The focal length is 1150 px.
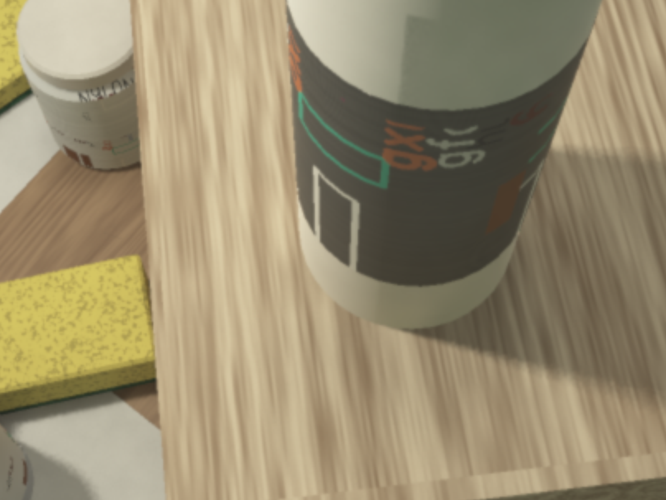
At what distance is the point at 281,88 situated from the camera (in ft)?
1.439

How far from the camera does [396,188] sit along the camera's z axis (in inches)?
11.93

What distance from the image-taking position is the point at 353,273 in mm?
369

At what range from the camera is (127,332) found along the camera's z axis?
0.612 metres

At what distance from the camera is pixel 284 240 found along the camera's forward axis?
0.414 m

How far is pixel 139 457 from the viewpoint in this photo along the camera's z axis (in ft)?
2.054

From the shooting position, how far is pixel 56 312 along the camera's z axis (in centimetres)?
61.6

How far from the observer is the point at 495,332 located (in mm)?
401
